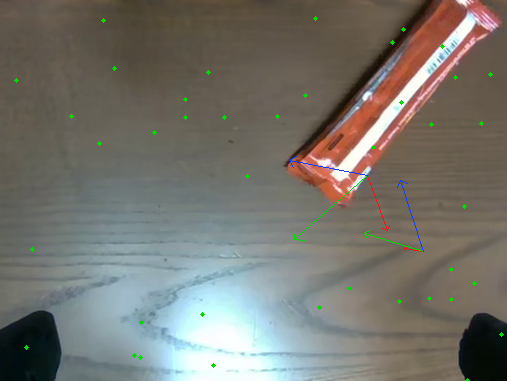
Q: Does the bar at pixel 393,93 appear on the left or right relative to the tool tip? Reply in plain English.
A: For the bar at pixel 393,93, it's right.
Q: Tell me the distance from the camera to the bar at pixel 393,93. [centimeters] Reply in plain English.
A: Somewhere near 29.5 centimetres.
